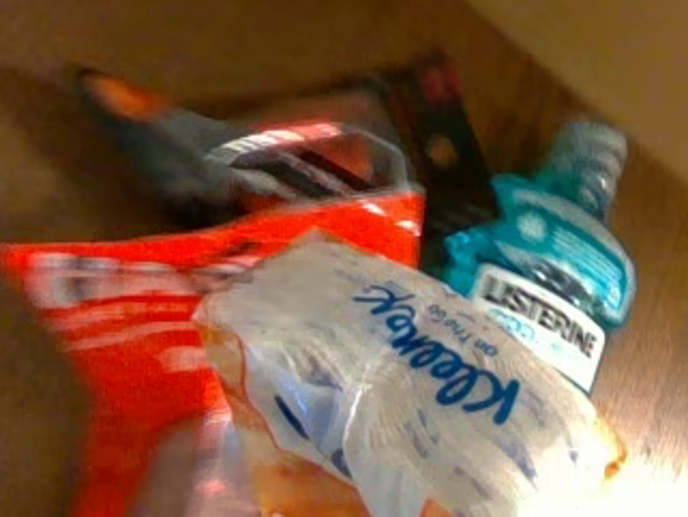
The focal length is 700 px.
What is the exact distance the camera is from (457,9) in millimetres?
307

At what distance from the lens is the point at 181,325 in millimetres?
202

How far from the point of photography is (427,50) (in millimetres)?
297

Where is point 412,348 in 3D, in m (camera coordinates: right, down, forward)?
(0.008, 0.011, 0.083)

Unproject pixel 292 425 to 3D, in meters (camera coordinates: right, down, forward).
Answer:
(-0.006, 0.022, 0.092)

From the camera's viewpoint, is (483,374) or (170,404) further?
(170,404)

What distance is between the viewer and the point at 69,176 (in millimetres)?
242

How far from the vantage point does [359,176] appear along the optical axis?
0.813 ft

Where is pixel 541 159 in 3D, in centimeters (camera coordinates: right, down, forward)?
(8.8, -4.4, 30.4)

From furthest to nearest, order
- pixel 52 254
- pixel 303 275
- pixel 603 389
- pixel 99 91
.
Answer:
pixel 603 389, pixel 99 91, pixel 52 254, pixel 303 275

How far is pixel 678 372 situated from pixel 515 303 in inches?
4.57

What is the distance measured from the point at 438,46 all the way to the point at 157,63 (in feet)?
0.373

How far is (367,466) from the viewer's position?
0.079m

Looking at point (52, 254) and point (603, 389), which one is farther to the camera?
point (603, 389)

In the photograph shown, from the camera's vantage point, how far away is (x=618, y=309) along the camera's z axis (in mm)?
257

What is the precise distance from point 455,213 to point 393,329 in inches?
7.05

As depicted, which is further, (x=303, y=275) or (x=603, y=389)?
(x=603, y=389)

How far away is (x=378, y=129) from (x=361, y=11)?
2.50 inches

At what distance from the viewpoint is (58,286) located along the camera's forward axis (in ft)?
0.636

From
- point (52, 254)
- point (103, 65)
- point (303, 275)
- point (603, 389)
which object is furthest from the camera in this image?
point (603, 389)

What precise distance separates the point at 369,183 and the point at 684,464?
0.630ft

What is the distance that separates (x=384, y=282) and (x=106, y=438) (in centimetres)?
15.0

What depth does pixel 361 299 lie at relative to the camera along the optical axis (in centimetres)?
9.2
